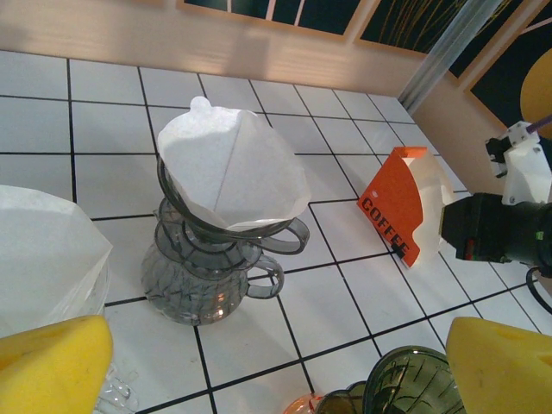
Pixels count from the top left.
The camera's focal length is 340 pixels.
Operator: nearer the camera? pixel (x=98, y=344) or the white paper cone seen at (x=233, y=169)
Robot: pixel (x=98, y=344)
Operator: Camera-to-pixel (x=493, y=14) range? I need it in inches. No need to be exact. Don't use digits.
Robot: twenty-seven inches
Operator: Depth estimate for pixel (x=125, y=104), please. I need it in inches. No need to be exact. Don't use digits.
Robot: nineteen inches
Operator: How far back from the lens is pixel (x=435, y=321)? I need it in inches. No need to be exact. Don't use digits.
Robot: eighteen inches
Operator: Find the depth of pixel (x=365, y=400). I need it in inches. No need to be exact. Don't use digits.
Robot: eight inches
Operator: What's the straight distance from pixel (x=493, y=14) over to the white paper cone seen at (x=233, y=169)? I need it in inches. No need to be exact. Don't use digits.
Robot: twenty-nine inches
Operator: does the camera sit more than 16 inches from pixel (x=510, y=50)
Robot: yes
Operator: How far off is pixel (x=212, y=187) from pixel (x=365, y=400)? I need it in inches. No need to be exact. Don't use digits.
Robot: seven inches
